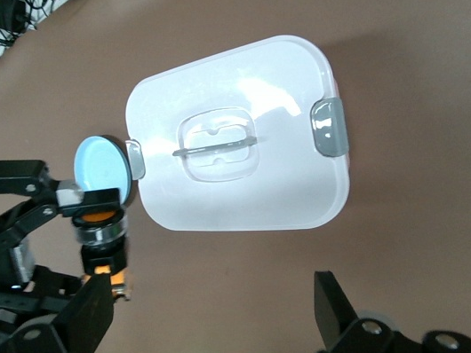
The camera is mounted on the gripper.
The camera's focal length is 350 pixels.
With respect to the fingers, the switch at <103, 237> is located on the left.
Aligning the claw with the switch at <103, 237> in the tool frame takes 117 mm left and 42 mm down.
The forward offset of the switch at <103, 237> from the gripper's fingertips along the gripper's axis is 169 mm.
